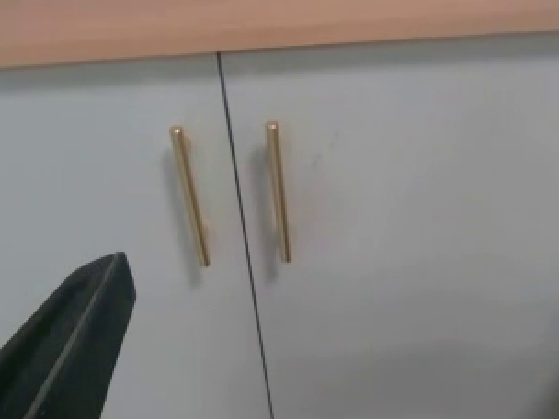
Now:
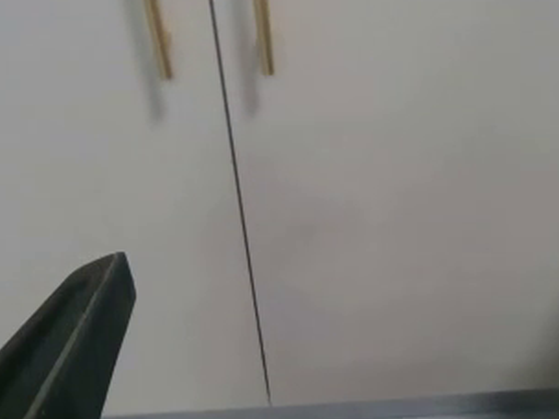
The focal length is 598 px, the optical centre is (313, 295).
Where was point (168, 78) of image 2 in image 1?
[206, 263]
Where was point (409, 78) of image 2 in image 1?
[399, 253]
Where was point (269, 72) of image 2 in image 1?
[287, 260]
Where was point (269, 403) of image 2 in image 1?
out of view
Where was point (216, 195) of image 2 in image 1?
[240, 336]
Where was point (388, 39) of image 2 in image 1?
[383, 229]
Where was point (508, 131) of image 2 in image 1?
[482, 286]
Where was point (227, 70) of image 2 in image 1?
[252, 252]
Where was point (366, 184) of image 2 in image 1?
[365, 325]
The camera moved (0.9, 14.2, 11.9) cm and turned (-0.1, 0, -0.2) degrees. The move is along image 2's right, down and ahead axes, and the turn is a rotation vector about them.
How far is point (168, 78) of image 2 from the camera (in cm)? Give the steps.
Same point in image 1: (206, 263)
Lens distortion: small
Without the rotation = (206, 263) rotated by (0.1, 0, 0.2) degrees = (206, 262)
Disparity in y = 262 − 78 = 184 px
Pixels from centre = 262 − 295 = -33 px
Depth = (focal length × move down − pixels from centre × move ahead) ÷ disparity = (598 × 14.2 − (-33) × 11.9) ÷ 184 = (8491.6 − (-392.7)) ÷ 184 = 8884.3 ÷ 184 = 48.3 cm
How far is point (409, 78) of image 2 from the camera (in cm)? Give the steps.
Same point in image 1: (399, 253)
Lens distortion: small
Without the rotation = (399, 253) rotated by (0.1, 0, 0.2) degrees = (399, 252)
Disparity in y = 252 − 78 = 174 px
Pixels from centre = 252 − 295 = -43 px
Depth = (focal length × move down − pixels from centre × move ahead) ÷ disparity = (598 × 14.2 − (-43) × 11.9) ÷ 174 = (8491.6 − (-511.7)) ÷ 174 = 9003.3 ÷ 174 = 51.7 cm
